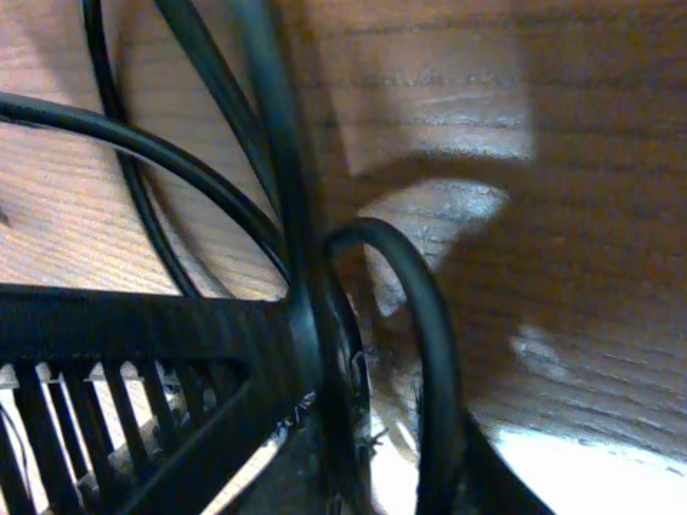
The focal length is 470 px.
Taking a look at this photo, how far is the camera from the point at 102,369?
2.58 inches

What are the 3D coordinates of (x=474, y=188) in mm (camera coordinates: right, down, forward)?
(22, -12, 76)

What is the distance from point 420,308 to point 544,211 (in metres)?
0.029

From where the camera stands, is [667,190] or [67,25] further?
[67,25]

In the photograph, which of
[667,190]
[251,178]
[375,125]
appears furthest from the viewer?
[251,178]

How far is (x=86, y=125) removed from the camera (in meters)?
0.121

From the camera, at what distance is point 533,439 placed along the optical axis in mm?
87

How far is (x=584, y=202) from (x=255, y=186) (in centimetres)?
6.7

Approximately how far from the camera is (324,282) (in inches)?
3.68

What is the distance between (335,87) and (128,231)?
8.8 cm

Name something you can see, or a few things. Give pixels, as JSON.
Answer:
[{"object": "black cable", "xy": [421, 322]}]

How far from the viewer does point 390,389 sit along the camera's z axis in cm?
10.3

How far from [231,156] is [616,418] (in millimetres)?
92

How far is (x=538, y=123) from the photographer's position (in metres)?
0.067

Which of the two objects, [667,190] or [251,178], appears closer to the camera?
[667,190]

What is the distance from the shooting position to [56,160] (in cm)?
15.0

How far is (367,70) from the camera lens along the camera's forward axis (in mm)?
80

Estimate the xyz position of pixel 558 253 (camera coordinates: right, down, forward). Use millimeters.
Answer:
(35, -1, 72)
